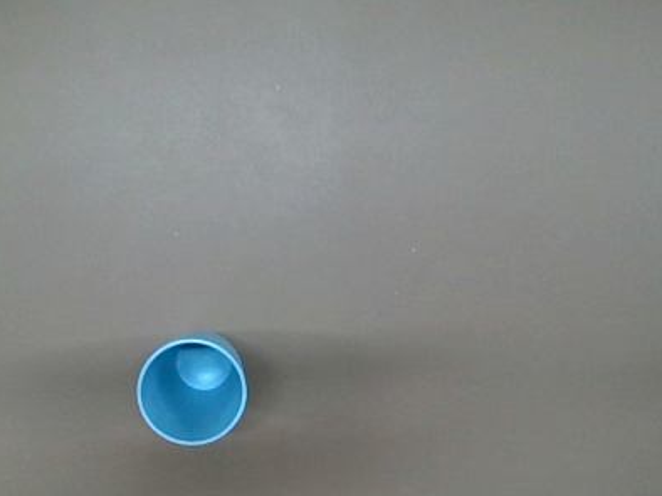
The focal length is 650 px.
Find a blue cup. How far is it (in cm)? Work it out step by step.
Location: (190, 384)
Edges: (136, 389), (246, 389)
Span in pixels = 246 - 136 = 110 px
Real span ≈ 9.1 cm
Distance from the camera = focal length * real span / span in pixels = 650 * 9.1 / 110 = 53.8 cm
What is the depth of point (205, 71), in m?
0.521
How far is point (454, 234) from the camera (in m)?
0.549
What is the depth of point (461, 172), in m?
0.539
